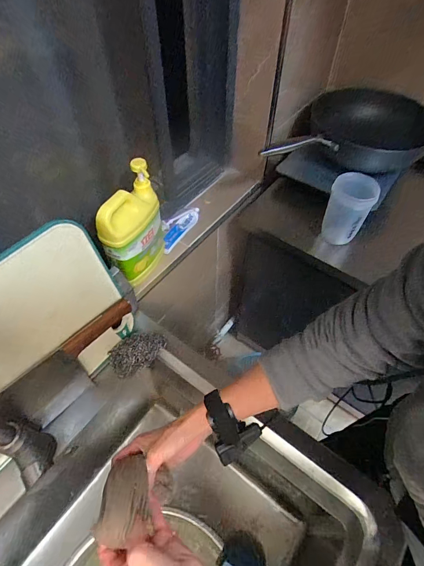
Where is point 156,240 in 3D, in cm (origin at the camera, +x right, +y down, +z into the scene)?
(-12.2, -9.3, 70.8)

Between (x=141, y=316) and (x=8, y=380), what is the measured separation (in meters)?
0.249

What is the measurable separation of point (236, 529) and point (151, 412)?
0.287 m

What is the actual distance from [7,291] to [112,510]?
0.993 ft

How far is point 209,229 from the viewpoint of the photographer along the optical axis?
0.848 m

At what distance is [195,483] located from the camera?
27.00 inches

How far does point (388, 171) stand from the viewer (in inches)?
32.80

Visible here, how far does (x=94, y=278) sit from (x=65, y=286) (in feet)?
0.156

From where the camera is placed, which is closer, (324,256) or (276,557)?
(276,557)

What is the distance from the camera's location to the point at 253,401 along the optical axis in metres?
0.441

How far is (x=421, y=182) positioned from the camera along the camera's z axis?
1.013 meters

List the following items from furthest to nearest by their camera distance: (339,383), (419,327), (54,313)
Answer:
1. (54,313)
2. (339,383)
3. (419,327)

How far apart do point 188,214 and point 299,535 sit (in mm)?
743

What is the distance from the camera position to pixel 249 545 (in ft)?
2.025

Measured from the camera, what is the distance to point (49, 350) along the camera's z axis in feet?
1.631

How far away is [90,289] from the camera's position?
1.748 feet

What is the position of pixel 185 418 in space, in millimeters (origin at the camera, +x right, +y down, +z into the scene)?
(-37, 188, 450)

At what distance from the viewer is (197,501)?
0.665 meters

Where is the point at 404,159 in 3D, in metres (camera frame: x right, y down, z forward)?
(0.479, -0.308, 0.811)

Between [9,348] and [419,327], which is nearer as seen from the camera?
[419,327]

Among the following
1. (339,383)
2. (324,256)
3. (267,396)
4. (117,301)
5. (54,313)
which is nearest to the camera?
(339,383)

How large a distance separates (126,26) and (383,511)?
83.4 centimetres
